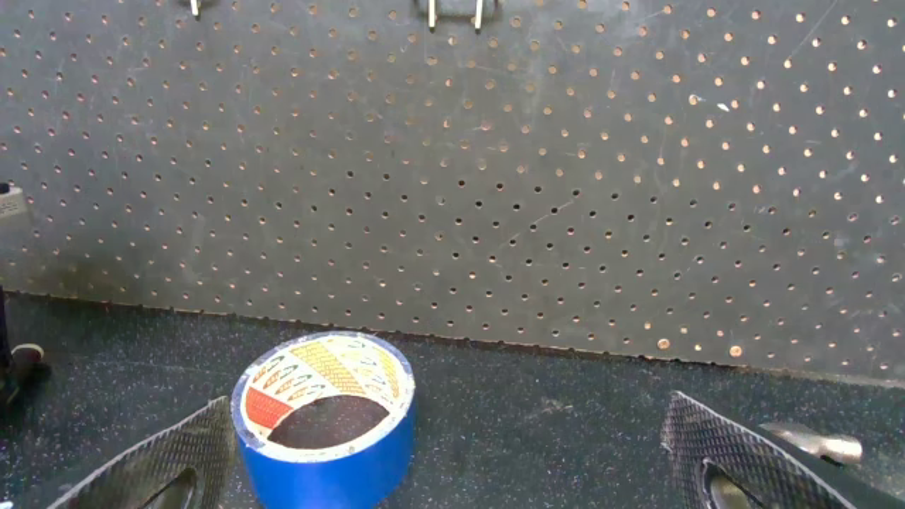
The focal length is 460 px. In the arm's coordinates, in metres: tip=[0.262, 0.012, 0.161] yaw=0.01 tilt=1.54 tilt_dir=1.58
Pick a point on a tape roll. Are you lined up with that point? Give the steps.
Tape roll: pixel (325, 390)
Where the gripper would land, going straight down: below the image
Offset right in the image ≈ -0.073 m
Offset up in the image ≈ 0.140 m
Image right, in the arm's axes = (cos(yaw), sin(yaw)) = (cos(0.01), sin(0.01)) = (1.000, 0.010)
Image up, in the arm's axes = (-sin(yaw), cos(yaw)) = (-0.010, 1.000)
Move = offset right × image right + offset up × image up = -0.073 × (1.000, 0.010) + 0.140 × (-0.010, 1.000) = (-0.074, 0.139) m
Goal = tip + move = (0.262, 0.012) + (-0.074, 0.139) = (0.188, 0.151) m
Distance to move = √((-0.074)² + 0.139²) = 0.157 m
Lined up (within 0.02 m)? 0.157 ≥ 0.02, so no
